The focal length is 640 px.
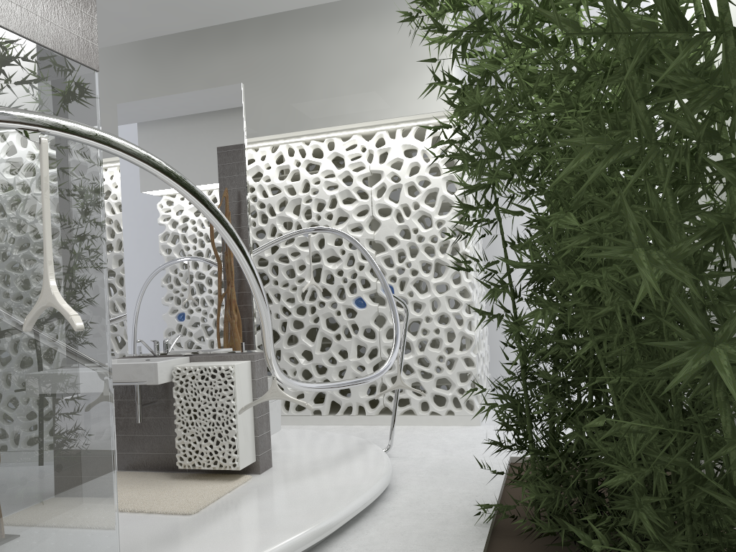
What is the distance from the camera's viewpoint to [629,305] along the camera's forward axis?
1415mm

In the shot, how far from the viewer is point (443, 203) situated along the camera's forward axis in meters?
6.79

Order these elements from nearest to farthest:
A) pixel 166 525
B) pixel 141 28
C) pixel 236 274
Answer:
pixel 166 525, pixel 236 274, pixel 141 28

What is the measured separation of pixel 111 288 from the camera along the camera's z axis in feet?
28.8

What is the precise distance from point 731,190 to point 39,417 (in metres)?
2.63

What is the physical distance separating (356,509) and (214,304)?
187 cm

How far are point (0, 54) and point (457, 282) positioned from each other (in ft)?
18.9

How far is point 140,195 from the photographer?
4.97 m

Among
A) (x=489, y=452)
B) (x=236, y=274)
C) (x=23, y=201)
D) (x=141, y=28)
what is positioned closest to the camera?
(x=23, y=201)

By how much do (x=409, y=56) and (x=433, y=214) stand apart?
1580mm

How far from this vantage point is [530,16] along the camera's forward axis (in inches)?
104

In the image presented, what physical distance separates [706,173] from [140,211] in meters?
4.29

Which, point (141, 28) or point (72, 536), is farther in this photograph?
point (141, 28)

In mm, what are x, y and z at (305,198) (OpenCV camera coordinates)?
(-684, -850, 7014)

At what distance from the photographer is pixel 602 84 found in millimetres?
1408

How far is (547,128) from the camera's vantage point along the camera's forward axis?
8.31ft

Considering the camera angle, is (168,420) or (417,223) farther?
(417,223)

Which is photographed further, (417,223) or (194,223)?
(417,223)

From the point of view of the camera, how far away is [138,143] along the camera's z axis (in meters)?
4.98

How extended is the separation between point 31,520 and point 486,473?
3155 millimetres

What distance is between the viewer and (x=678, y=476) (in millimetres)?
2358

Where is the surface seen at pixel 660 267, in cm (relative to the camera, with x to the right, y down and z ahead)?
(48, -1, 105)

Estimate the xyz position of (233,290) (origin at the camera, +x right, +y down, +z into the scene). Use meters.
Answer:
(-1.00, 0.11, 4.73)
